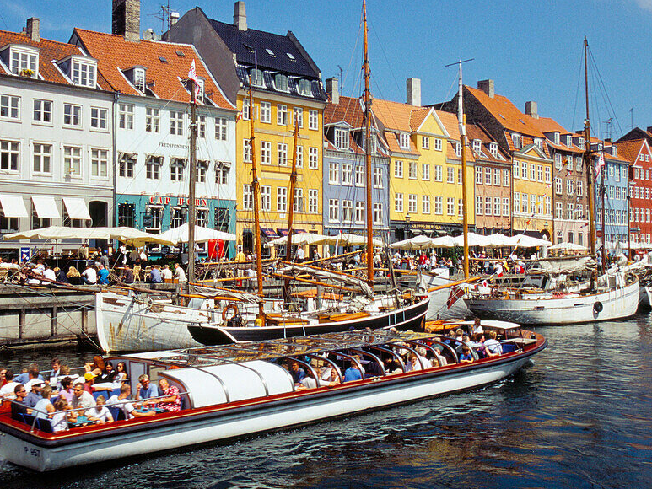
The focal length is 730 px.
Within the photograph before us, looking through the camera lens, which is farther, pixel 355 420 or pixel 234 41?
pixel 234 41

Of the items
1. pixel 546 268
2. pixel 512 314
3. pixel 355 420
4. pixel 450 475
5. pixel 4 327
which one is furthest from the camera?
pixel 546 268

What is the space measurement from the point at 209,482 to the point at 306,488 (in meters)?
1.83

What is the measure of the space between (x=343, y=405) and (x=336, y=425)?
515 mm

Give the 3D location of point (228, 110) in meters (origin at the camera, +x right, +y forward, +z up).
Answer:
(-6.65, 49.18, 9.09)

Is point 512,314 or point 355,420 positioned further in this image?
point 512,314

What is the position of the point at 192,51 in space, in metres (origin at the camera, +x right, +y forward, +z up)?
(-9.81, 53.05, 14.20)

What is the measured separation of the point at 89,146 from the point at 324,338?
2645cm

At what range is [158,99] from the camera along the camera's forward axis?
1800 inches

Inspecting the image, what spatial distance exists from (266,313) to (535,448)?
51.5 ft

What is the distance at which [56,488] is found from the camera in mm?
13178

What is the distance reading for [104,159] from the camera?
43.3 metres

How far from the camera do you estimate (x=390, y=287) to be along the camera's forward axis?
36.1m

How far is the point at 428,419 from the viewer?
18.8 m

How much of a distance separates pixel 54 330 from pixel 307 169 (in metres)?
28.8

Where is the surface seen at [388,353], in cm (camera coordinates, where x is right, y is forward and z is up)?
(169, 2023, -298)

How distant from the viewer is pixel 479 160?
228 feet

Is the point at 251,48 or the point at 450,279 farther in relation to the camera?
the point at 251,48

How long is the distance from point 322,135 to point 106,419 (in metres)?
43.7

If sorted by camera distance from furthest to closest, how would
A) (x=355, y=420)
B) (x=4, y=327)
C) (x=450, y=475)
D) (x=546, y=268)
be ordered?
1. (x=546, y=268)
2. (x=4, y=327)
3. (x=355, y=420)
4. (x=450, y=475)

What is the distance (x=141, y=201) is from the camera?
44487mm

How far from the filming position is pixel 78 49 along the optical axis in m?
45.1

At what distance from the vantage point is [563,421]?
18725 millimetres
